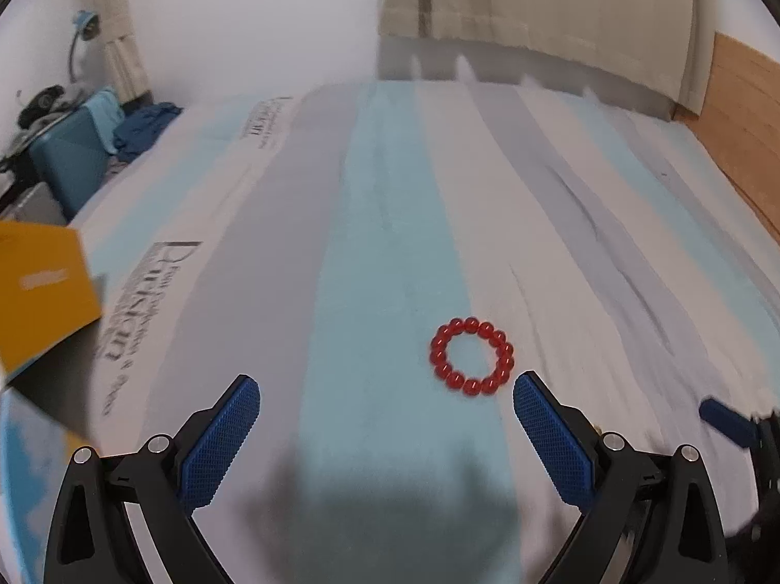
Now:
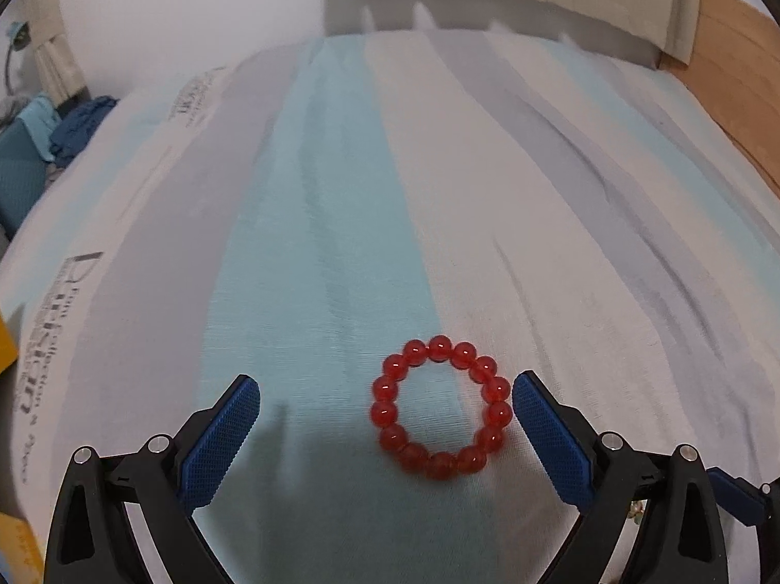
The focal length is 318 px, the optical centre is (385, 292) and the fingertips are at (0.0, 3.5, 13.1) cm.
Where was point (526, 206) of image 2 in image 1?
[533, 242]
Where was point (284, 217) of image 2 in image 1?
[366, 236]
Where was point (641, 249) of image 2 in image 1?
[617, 277]
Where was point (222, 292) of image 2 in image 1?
[324, 284]
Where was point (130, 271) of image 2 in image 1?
[236, 260]
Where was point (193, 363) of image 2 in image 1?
[305, 329]
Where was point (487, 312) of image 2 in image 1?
[502, 303]
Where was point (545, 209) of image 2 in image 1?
[546, 245]
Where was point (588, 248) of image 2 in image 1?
[574, 274]
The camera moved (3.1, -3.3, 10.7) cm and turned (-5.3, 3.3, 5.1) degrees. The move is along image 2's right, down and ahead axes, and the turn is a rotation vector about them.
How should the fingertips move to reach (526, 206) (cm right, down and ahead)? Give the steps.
Same point in image 1: (533, 242)
Lens distortion: too large to triangulate
Estimated depth ≈ 23.7 cm
Right of the camera ≈ 11.7 cm
Down from the camera ≈ -7.1 cm
From the fingertips = (right, down, depth) − fingertips = (11.7, -7.1, 23.7) − (0.0, 3.5, 13.1) = (11.7, -10.6, 10.6) cm
Between the fingers? no
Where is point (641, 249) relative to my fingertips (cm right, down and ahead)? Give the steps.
Same point in image 1: (617, 277)
Lens distortion: too large to triangulate
Estimated depth ≈ 20.4 cm
Right of the camera ≈ 21.9 cm
Down from the camera ≈ -3.7 cm
From the fingertips = (right, down, depth) − fingertips = (21.9, -3.7, 20.4) − (0.0, 3.5, 13.1) = (21.9, -7.2, 7.3) cm
Between the fingers? no
